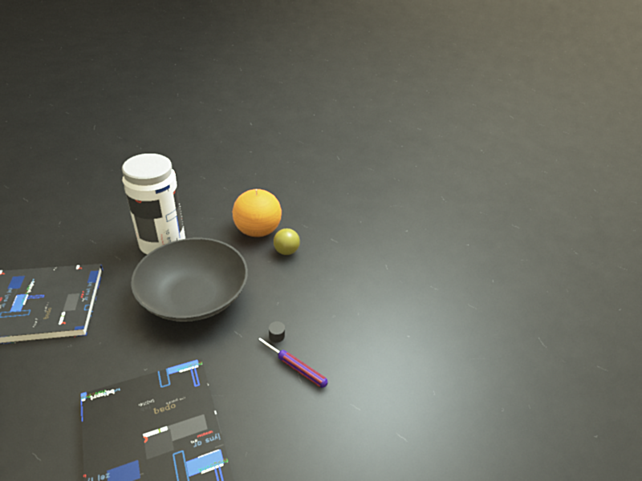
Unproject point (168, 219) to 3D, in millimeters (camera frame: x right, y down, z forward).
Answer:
(-229, -32, 678)

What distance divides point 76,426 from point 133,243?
311 mm

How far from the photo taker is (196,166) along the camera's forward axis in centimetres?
92.9

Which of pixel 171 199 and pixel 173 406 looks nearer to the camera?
pixel 173 406

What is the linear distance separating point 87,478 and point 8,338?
9.25 inches

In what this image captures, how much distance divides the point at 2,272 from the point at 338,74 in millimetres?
1036

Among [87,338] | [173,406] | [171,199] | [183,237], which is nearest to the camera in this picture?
[173,406]

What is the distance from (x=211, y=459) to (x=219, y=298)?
0.769 ft

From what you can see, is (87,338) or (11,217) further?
(11,217)

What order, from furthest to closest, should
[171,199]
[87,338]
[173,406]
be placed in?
[171,199], [87,338], [173,406]

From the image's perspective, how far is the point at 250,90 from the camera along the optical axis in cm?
123.4

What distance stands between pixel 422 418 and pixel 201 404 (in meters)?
0.261

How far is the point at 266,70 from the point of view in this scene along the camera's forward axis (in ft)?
4.455

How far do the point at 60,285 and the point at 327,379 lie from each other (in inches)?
15.73

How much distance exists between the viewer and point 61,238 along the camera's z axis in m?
0.737

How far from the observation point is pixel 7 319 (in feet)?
1.942

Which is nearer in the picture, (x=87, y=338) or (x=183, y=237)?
(x=87, y=338)

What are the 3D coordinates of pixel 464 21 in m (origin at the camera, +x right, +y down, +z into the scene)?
(0.616, -0.944, 1.950)

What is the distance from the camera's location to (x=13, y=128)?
3.250 ft

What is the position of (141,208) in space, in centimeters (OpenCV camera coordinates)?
(-25.8, -4.7, 65.2)

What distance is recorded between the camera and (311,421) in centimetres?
53.1

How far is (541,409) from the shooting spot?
0.565m

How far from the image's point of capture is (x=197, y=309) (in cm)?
64.1
